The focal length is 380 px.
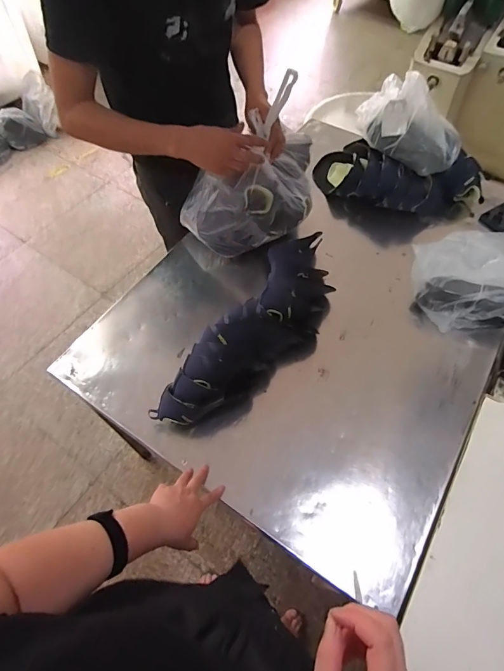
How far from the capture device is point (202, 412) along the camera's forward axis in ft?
2.345

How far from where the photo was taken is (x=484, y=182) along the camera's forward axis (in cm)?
108.0

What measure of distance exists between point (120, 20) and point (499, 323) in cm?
96.5

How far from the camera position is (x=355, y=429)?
29.41 inches

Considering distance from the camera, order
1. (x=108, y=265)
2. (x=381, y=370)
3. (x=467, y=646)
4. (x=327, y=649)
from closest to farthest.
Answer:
(x=327, y=649)
(x=467, y=646)
(x=381, y=370)
(x=108, y=265)

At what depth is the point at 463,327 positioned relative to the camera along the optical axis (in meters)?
0.860

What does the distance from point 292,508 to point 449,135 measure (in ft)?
3.108

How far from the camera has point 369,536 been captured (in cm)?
64.2

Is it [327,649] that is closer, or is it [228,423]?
[327,649]

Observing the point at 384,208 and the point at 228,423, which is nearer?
the point at 228,423

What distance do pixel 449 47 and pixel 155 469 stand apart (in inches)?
82.28

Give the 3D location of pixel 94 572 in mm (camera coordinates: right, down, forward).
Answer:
(-179, 269, 430)

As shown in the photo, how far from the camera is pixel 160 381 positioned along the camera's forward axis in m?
0.807

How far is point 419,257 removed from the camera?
983 millimetres

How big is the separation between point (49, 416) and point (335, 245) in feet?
4.276

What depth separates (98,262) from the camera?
1.933 meters

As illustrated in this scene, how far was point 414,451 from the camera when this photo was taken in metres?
0.728

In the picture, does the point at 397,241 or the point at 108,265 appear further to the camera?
the point at 108,265

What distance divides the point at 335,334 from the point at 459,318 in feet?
0.907

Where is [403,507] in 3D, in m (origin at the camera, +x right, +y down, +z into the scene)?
(0.268, 0.305, 0.672)

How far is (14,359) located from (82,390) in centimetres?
113.5

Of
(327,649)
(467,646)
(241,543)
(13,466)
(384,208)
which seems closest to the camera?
(327,649)

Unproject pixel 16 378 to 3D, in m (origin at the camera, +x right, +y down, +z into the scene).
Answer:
(-0.985, 0.182, 1.590)
